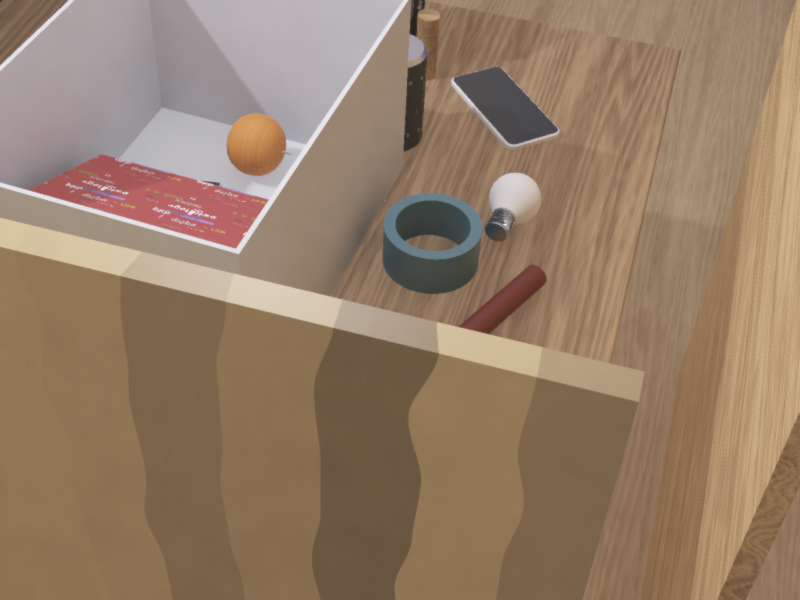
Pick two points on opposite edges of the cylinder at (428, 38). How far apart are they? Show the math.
True span: about 8.6 cm
Endpoints: (428, 9), (428, 79)
Apparent span = 79 - 9 = 70 px
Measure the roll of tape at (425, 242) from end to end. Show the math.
True span: about 9.7 cm
Endpoints: (383, 241), (480, 245)
Apparent span = sqrt((480 - 383)^2 + (245 - 241)^2) = 97 px
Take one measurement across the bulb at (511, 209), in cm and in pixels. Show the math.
True span: about 4.9 cm
Endpoints: (491, 189), (524, 222)
Apparent span = sqrt((524 - 491)^2 + (222 - 189)^2) = 47 px
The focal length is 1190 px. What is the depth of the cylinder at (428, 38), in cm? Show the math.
Depth = focal length * true span / apparent span = 1190 * 8.6 / 70 = 146.2 cm
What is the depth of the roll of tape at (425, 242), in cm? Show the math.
Depth = focal length * true span / apparent span = 1190 * 9.7 / 97 = 119.0 cm
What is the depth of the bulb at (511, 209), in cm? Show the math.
Depth = focal length * true span / apparent span = 1190 * 4.9 / 47 = 124.1 cm
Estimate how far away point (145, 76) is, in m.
1.330
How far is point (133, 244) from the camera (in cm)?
94.5
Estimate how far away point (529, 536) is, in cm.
66.6
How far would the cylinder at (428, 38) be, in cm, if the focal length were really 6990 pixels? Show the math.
Depth = focal length * true span / apparent span = 6990 * 8.6 / 70 = 858.8 cm
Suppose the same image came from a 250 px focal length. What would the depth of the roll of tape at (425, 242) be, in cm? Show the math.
Depth = focal length * true span / apparent span = 250 * 9.7 / 97 = 25.0 cm
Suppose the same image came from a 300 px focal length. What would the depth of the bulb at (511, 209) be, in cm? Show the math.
Depth = focal length * true span / apparent span = 300 * 4.9 / 47 = 31.3 cm
